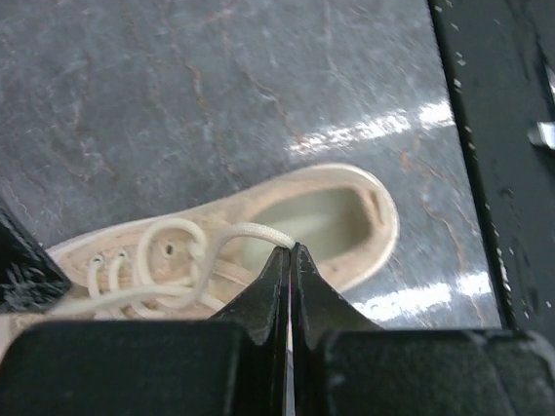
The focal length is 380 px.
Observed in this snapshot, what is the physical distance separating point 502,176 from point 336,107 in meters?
0.12

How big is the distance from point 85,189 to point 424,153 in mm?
231

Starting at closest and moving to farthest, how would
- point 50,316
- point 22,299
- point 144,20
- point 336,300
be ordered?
point 336,300
point 22,299
point 50,316
point 144,20

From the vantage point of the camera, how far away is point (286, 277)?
113 mm

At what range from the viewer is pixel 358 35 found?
0.848 ft

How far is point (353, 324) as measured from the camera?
0.08m

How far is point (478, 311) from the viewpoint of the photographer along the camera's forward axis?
246 millimetres

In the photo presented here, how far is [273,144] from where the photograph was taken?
25.8 cm

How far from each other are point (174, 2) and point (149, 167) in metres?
0.12

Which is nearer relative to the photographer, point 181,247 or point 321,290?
point 321,290

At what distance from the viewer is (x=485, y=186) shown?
9.80 inches

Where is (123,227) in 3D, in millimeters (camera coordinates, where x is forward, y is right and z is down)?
(214, -85, 11)

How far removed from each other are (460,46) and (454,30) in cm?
1.2

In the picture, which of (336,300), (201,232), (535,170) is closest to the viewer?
(336,300)

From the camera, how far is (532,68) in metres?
0.25

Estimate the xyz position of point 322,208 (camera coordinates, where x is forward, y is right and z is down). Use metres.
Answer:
(0.206, 0.024, 0.001)

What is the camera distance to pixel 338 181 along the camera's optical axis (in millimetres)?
193

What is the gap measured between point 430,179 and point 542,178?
0.07 m

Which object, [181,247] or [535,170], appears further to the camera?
[535,170]

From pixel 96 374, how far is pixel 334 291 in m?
0.07

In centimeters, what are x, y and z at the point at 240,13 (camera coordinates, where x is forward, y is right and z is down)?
(26.4, -2.5, -13.5)

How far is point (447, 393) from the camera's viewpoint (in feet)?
0.10

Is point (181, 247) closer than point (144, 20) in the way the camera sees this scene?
Yes
